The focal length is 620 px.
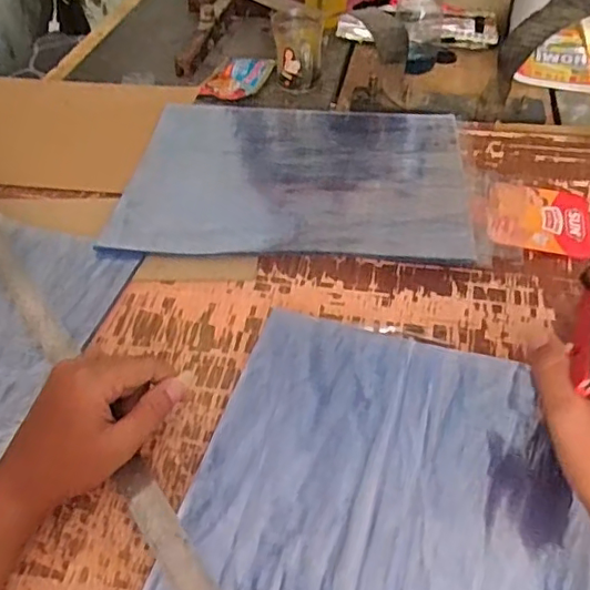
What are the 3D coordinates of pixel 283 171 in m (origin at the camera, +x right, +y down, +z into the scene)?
(-0.013, -0.135, 0.673)

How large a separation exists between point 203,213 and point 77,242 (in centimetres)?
12.8

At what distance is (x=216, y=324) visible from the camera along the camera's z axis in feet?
1.818

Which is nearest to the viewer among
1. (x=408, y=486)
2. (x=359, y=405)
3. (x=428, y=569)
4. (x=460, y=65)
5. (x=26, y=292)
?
(x=428, y=569)

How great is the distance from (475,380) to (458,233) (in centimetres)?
16.9

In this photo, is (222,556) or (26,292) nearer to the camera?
(222,556)

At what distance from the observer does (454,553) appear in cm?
39.4

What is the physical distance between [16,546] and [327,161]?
482mm

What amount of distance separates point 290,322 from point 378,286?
0.097 m

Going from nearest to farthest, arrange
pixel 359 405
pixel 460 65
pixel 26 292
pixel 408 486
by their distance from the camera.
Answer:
pixel 408 486 < pixel 359 405 < pixel 26 292 < pixel 460 65

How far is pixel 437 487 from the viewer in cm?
42.6

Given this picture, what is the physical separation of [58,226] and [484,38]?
68.5 cm

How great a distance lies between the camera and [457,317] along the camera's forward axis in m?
0.544

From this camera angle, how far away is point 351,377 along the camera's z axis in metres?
0.493

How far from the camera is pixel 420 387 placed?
1.575 feet

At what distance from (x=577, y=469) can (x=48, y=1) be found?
175.2cm

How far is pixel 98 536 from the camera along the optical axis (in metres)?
0.429

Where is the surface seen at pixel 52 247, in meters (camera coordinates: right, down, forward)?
(-0.238, -0.046, 0.609)

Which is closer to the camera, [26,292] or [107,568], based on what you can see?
[107,568]

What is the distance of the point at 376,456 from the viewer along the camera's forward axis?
1.458 ft

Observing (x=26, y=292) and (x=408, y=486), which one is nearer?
(x=408, y=486)

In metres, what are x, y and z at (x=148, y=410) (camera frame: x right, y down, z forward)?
(-0.104, 0.082, 0.438)

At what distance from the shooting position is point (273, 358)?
506 mm
